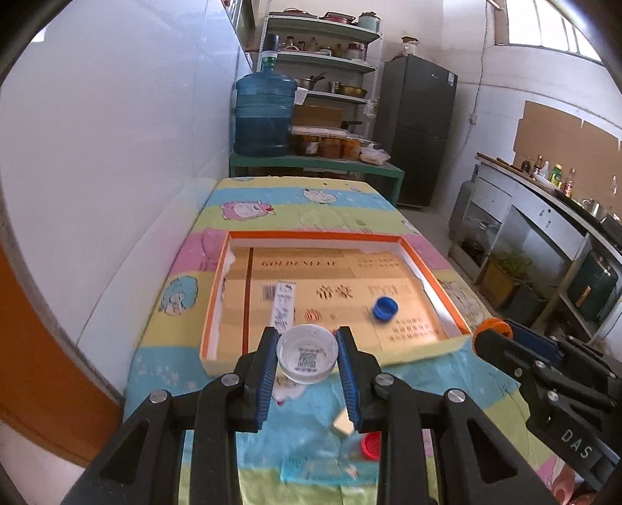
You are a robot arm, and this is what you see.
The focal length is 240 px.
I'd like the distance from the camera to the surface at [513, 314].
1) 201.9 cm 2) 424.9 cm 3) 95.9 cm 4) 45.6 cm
3) 95.9 cm
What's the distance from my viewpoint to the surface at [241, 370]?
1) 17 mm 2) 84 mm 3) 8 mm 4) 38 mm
2) 84 mm
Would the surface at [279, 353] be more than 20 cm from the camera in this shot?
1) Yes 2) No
2) No
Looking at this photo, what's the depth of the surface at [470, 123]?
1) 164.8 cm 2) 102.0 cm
1) 164.8 cm
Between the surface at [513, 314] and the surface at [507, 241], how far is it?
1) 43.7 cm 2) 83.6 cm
1) 43.7 cm
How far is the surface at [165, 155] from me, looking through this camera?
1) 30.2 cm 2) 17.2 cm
1) 30.2 cm
